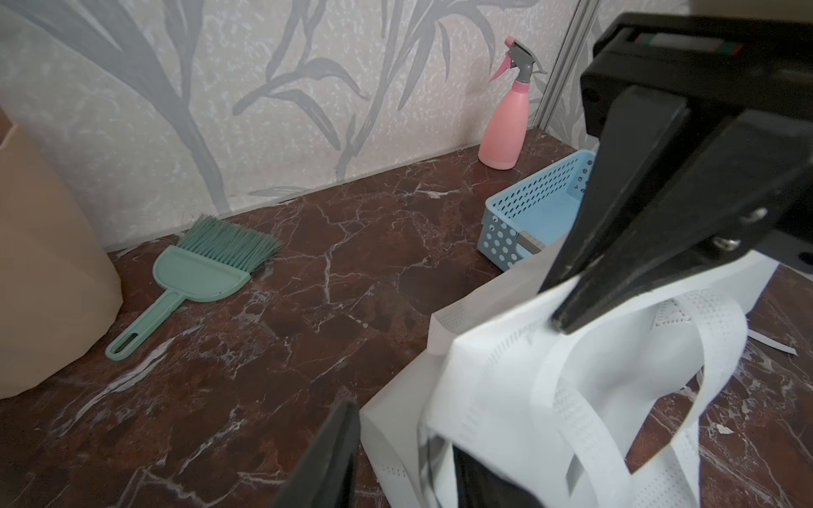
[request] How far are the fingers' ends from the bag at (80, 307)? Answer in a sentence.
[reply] Measured from the fingertips, the bag at (80, 307) is 351 mm away.
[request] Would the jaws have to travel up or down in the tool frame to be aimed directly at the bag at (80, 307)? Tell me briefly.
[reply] Move down.
